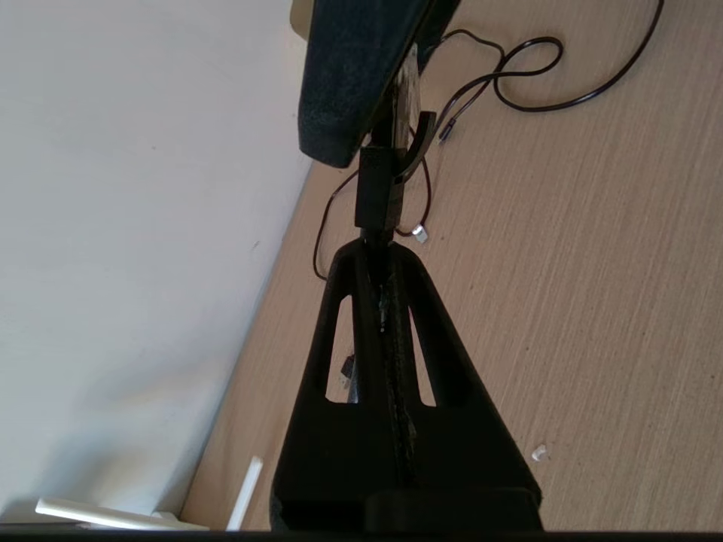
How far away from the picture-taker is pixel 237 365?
0.583 meters

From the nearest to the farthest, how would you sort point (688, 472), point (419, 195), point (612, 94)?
point (688, 472)
point (612, 94)
point (419, 195)

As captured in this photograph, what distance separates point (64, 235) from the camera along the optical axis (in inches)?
17.72

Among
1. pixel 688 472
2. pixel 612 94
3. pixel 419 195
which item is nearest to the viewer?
pixel 688 472

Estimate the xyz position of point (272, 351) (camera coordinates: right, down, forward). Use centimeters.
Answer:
(-10.1, 9.0, 54.7)

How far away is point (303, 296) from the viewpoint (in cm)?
54.1

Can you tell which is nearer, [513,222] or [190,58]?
[513,222]

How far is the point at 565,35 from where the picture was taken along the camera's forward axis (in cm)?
41.2

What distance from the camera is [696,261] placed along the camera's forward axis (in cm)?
28.9

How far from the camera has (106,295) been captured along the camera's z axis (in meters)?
0.478

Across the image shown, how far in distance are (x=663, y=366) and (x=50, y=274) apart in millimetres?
495

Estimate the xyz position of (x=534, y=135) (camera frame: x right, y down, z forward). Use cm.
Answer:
(13.7, -10.8, 40.0)

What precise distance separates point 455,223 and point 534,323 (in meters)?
0.119

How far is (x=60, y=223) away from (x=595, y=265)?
1.496 feet

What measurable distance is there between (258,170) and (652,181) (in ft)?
1.296

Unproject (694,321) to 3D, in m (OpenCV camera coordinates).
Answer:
(0.183, 0.028, 0.279)

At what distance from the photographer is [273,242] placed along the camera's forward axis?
590 millimetres

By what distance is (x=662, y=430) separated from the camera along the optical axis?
0.272 m

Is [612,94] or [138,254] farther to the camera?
[138,254]

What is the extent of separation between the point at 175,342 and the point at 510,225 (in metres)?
0.367

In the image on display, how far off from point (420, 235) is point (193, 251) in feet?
0.823

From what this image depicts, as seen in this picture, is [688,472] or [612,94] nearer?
[688,472]

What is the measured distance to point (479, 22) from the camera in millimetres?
494
